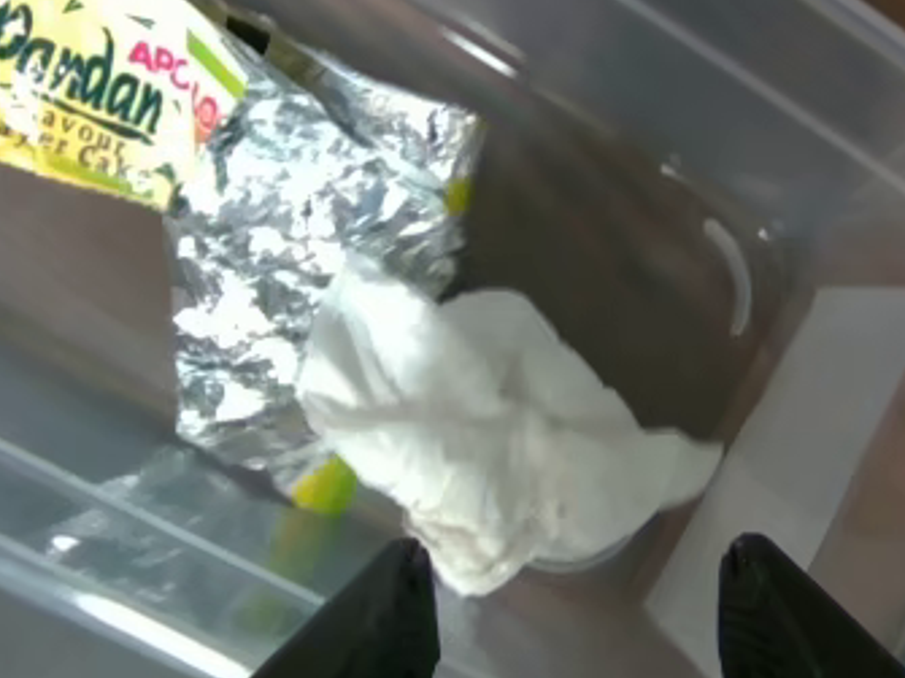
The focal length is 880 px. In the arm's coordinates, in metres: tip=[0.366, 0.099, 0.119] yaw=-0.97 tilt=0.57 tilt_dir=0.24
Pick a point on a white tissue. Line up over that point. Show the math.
White tissue: pixel (568, 468)
Spot straight below the gripper: (463, 441)
Gap right in the picture ≈ 0.019 m
Gap up in the picture ≈ -0.002 m
Picture right, in the arm's axes = (cos(yaw), sin(yaw)) = (cos(-0.97), sin(-0.97)) = (0.565, -0.825)
Picture up, in the arm's axes = (-sin(yaw), cos(yaw)) = (0.825, 0.565)
Move = gap right · picture right + gap up · picture up = 0.019 · (0.565, -0.825) + (-0.002) · (0.825, 0.565) = (0.009, -0.017) m
Goal = tip + move = (0.366, 0.099) + (0.009, -0.017) = (0.375, 0.082) m
Length of the move = √(0.009² + (-0.017)²) = 0.019 m
Lined up already (within 0.02 m)? 0.019 < 0.02, so yes
